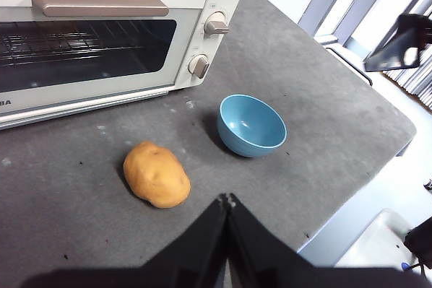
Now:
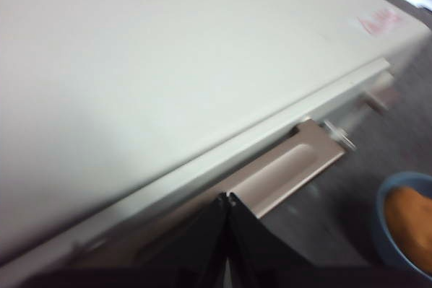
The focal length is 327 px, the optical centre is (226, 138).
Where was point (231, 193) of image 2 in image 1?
on the gripper
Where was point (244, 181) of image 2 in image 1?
[116, 5]
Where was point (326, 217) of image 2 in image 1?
[195, 119]
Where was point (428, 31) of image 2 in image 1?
out of view
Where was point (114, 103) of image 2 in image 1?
out of view
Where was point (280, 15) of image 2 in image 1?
out of view
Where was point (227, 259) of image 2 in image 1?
on the gripper
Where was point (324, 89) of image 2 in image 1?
out of view
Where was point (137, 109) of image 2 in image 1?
out of view
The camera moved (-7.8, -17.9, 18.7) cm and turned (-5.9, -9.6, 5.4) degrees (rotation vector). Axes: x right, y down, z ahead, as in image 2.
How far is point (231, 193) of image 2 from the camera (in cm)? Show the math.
Match in image 1: it moves with the camera, so can't triangulate
Depth by eye ≈ 12.9 cm
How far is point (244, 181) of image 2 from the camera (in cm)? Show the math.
Match in image 1: (116, 5)
Lens distortion: small
Corrected for the turn = (116, 5) rotated by (5.9, 9.6, -5.4) degrees = (157, -20)
Disparity in y = -20 - 181 = -201 px
Pixels from centre = -20 - 138 = -158 px
Depth = (focal length * move down - pixels from centre * move ahead) / disparity = (327 * (-17.9) - (-158) * 18.7) / (-201) = (-5853.3 - (-2954.6)) / (-201) = -2898.7 / (-201) = 14.4 cm
